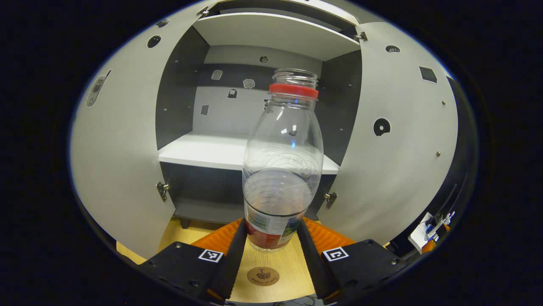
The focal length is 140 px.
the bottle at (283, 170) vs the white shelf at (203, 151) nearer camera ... bottle
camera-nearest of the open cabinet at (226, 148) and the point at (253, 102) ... open cabinet at (226, 148)
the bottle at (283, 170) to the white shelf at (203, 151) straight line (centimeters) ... 28.8
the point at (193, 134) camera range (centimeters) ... 43.2
